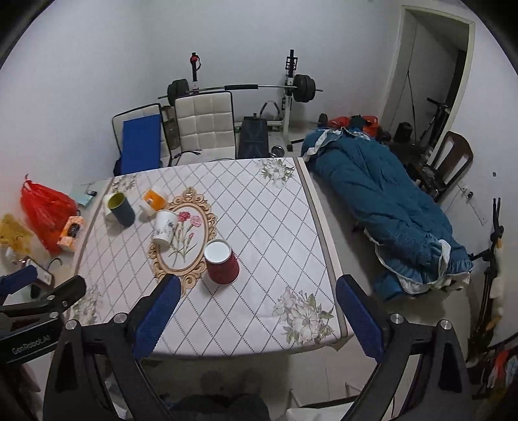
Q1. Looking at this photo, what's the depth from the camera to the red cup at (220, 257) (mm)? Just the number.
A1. 443

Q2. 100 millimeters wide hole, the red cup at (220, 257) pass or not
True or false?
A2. true

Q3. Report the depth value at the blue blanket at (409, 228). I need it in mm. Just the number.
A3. 968

